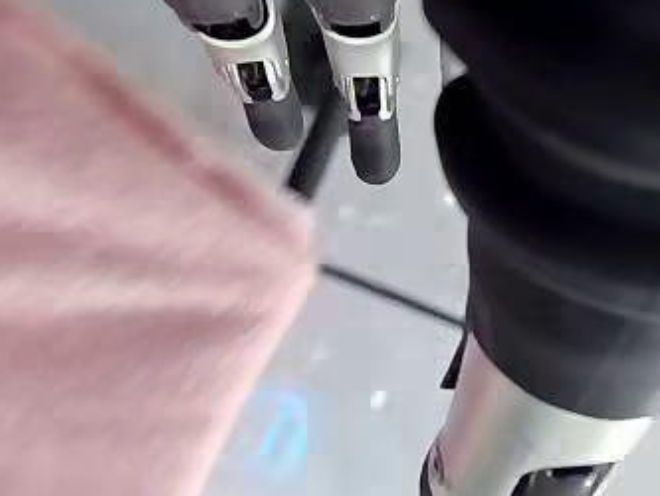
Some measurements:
Estimate the distance from the camera to the spot at [591, 262].
Maybe 5.9 cm.
Depth reading at the spot at [486, 463]?
Roughly 10.1 cm from the viewpoint.
please estimate depth for the spot at [480, 385]
Roughly 9.0 cm.
Which one is less deep in the scene, the spot at [498, 439] or the spot at [613, 209]?
The spot at [613, 209] is nearer the lens.
Under 3 cm from the camera, the spot at [506, 225]? True or false?
False.
Tell me the distance between the camera and the spot at [472, 370].
That's 9.2 cm.
